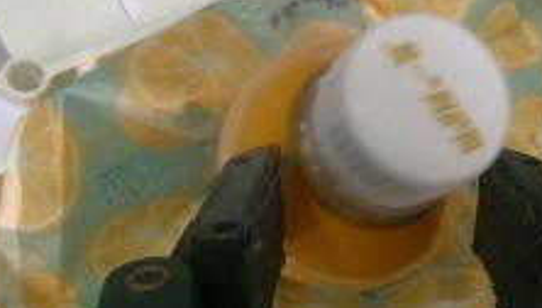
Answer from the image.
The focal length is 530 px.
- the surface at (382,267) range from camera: 112 millimetres
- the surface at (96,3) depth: 251 millimetres
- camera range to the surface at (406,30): 77 millimetres
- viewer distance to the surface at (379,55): 76 millimetres
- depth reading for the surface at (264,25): 193 millimetres
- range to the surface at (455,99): 75 millimetres
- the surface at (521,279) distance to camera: 82 millimetres
